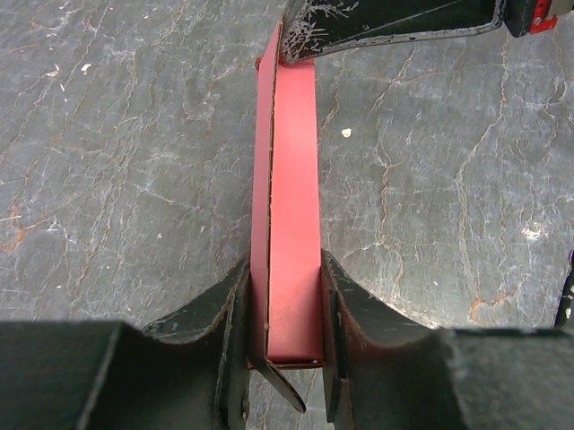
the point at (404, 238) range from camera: 20.6 centimeters
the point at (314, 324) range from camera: 11.3 centimeters
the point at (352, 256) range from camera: 20.3 centimeters
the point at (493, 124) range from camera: 23.3 centimeters
